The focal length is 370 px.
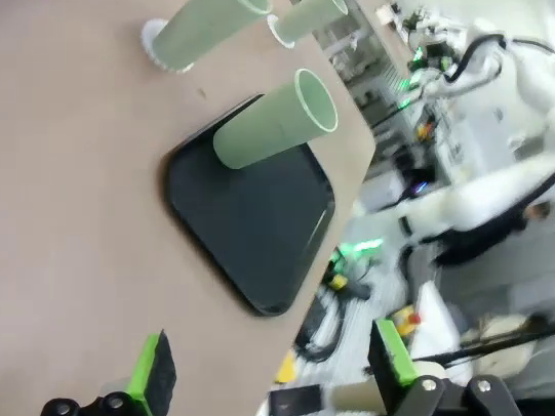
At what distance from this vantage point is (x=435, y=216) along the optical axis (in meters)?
0.89

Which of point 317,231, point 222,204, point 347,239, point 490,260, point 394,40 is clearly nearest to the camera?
point 222,204

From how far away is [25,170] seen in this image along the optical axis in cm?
29.4

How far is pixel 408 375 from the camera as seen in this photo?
0.336ft

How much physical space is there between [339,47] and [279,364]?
86.09 inches

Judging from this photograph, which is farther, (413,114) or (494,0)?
(494,0)

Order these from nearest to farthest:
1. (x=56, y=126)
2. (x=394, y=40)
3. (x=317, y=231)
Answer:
(x=56, y=126), (x=317, y=231), (x=394, y=40)

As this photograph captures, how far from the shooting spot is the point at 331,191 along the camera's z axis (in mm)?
707

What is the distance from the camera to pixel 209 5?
0.39 m

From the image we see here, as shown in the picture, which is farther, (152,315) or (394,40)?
(394,40)

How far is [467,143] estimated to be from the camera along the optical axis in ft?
7.54

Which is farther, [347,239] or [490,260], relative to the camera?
[490,260]

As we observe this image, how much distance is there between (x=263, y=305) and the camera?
0.48 m

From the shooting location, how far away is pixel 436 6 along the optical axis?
432.9 centimetres

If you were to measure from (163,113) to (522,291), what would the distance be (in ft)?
12.43

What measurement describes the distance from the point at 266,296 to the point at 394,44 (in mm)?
2164

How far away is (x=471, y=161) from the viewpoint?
2.25m

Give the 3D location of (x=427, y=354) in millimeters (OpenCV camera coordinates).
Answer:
(477, 466, 1057)

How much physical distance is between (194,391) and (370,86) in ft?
7.17

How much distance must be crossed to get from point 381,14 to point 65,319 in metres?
2.45

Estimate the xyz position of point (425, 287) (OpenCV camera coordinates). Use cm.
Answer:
(51.8, 27.9, 121.7)

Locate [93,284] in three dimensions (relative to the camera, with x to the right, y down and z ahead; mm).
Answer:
(-176, 73, 322)

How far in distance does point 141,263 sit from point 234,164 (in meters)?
0.20
